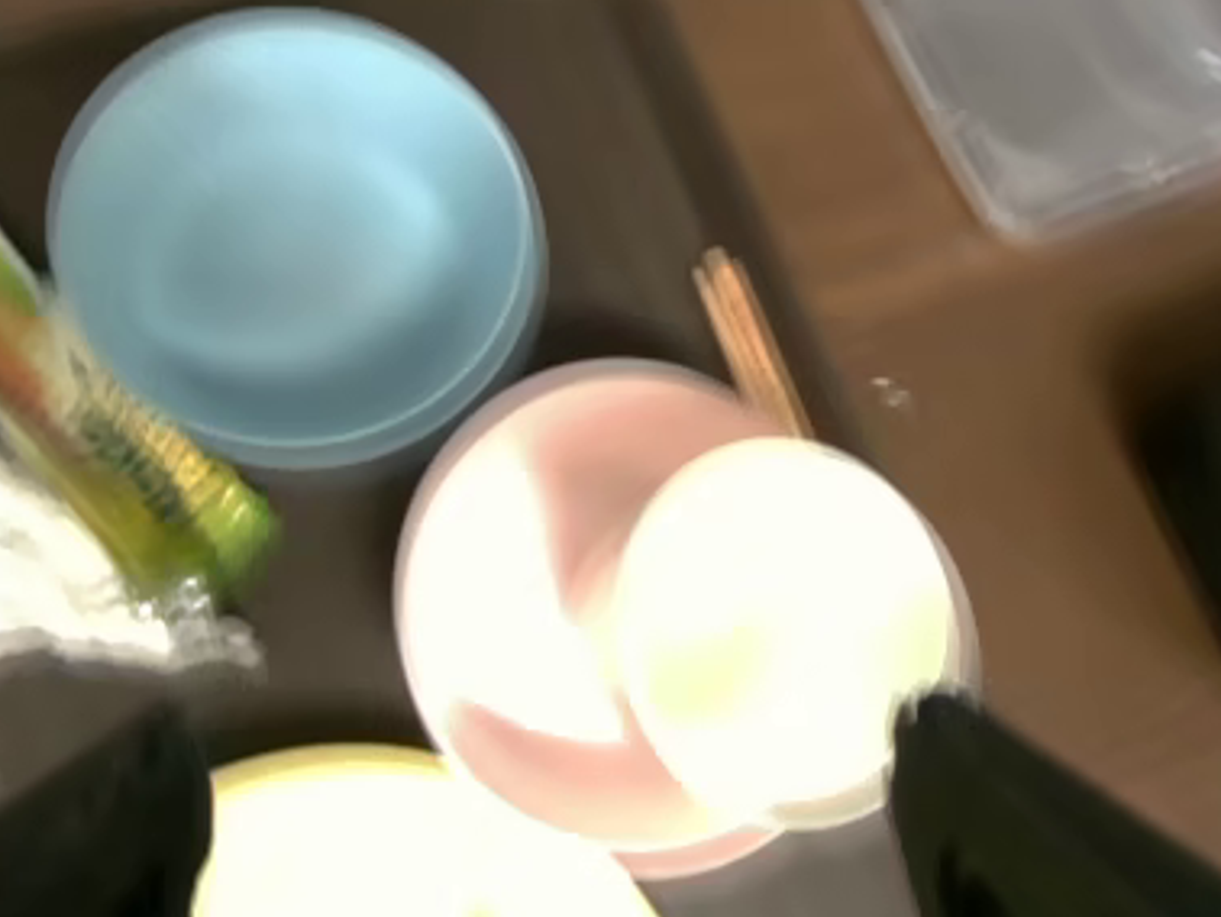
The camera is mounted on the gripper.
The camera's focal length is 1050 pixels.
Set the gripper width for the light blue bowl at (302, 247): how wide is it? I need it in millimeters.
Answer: 117 mm.
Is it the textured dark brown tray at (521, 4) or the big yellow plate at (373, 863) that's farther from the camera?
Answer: The textured dark brown tray.
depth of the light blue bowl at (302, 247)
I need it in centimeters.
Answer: 30.9 cm.
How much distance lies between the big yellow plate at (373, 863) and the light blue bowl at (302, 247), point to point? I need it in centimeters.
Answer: 17.1 cm.
